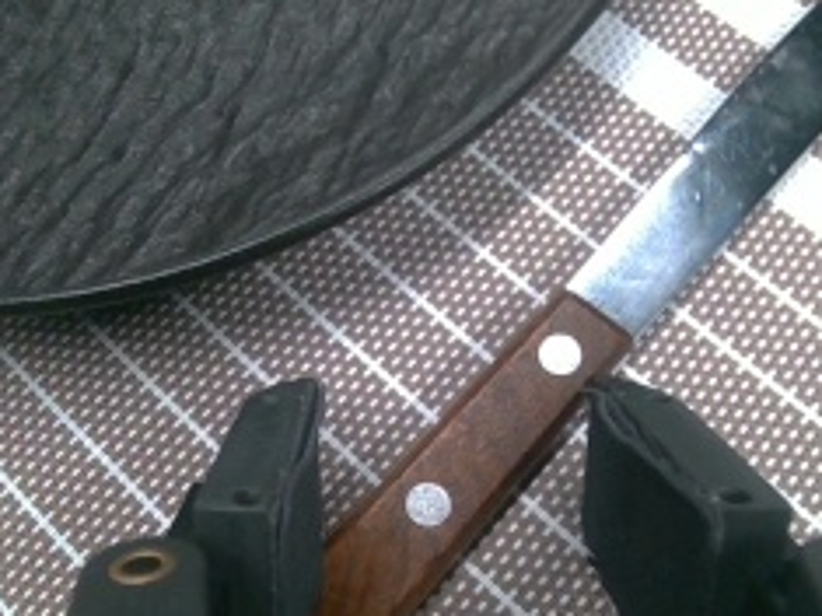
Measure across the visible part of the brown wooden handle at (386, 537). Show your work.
Physical size ≈ 1.3 cm
Edge pixels: (358, 513), (438, 580)
Apparent size = √((438 - 358)² + (580 - 513)²) = 104 px
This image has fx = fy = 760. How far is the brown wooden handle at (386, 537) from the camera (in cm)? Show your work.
Depth = focal length · physical size / apparent size = 760 · 1.3 / 104 = 9.5 cm
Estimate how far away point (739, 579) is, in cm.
6.9
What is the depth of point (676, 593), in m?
0.074
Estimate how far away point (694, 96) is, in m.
0.127
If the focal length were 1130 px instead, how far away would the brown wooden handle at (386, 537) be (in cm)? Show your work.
Depth = focal length · physical size / apparent size = 1130 · 1.3 / 104 = 14.1 cm
